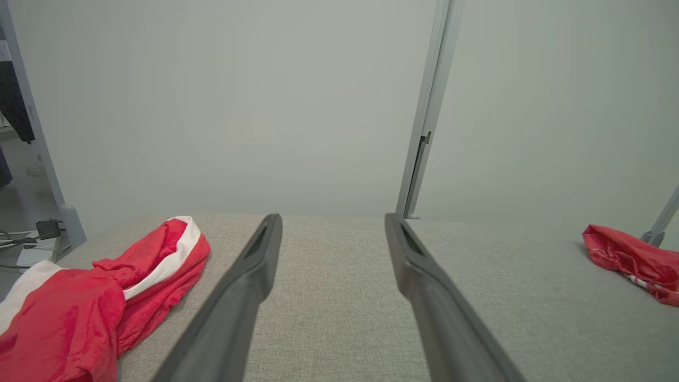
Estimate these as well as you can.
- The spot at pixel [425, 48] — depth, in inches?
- I'd estimate 25.3 inches.
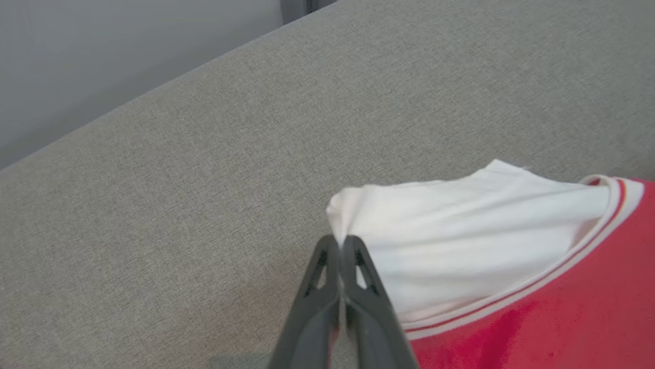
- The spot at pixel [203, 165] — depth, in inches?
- I'd estimate 10.2 inches.
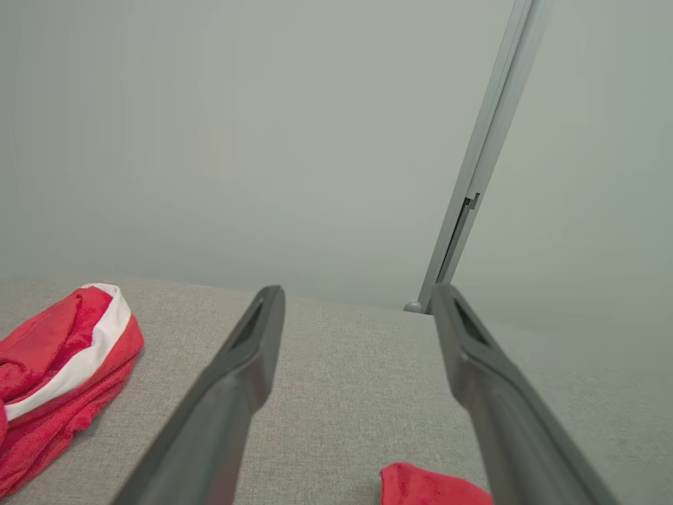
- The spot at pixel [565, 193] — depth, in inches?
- I'd estimate 29.3 inches.
